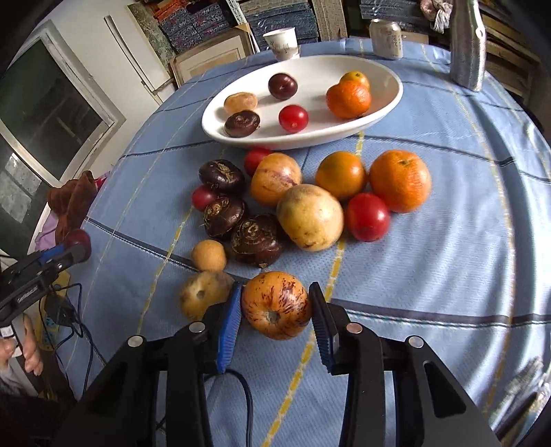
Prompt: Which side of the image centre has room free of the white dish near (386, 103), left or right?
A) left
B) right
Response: A) left

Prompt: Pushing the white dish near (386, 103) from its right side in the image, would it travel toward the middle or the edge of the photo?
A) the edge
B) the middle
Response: B) the middle

